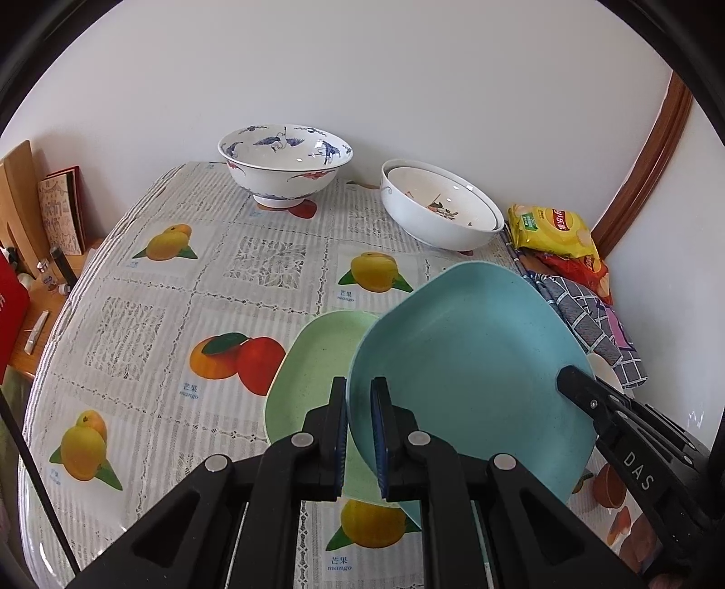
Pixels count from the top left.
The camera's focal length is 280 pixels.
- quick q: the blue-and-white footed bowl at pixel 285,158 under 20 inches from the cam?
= yes
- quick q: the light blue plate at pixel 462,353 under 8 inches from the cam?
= yes
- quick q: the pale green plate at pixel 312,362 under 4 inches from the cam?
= no
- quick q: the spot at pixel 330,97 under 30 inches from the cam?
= yes
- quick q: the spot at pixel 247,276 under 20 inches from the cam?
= yes
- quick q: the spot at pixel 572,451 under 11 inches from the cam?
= yes
